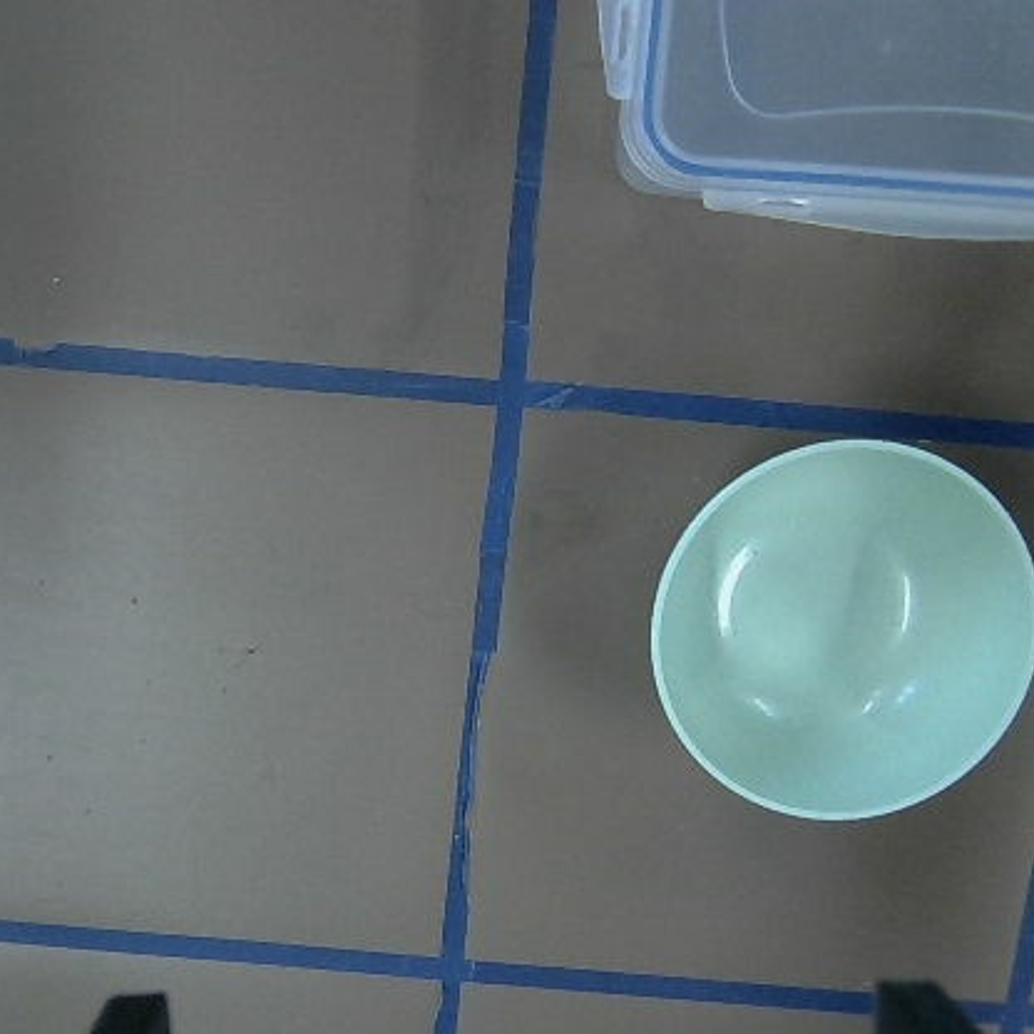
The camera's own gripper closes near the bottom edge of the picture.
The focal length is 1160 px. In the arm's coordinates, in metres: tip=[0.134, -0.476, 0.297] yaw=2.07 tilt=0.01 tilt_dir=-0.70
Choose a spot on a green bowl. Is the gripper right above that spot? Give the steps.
Green bowl: at (848, 620)
Where the gripper would land: (472, 651)
Offset right in the picture ≈ 0.147 m
Offset up in the picture ≈ 0.011 m
Picture right, in the arm's axes = (cos(yaw), sin(yaw)) = (cos(2.07), sin(2.07)) = (-0.479, 0.878)
Picture up, in the arm's axes = (-sin(yaw), cos(yaw)) = (-0.878, -0.479)
Move = offset right · picture right + offset up · picture up = 0.147 · (-0.479, 0.878) + 0.011 · (-0.878, -0.479) = (-0.080, 0.124) m
Target = tip + move = (0.134, -0.476) + (-0.080, 0.124) = (0.054, -0.352) m
Length of the move = √((-0.080)² + 0.124²) = 0.148 m
Lined up (within 0.02 m)? 0.148 ≥ 0.02, so no
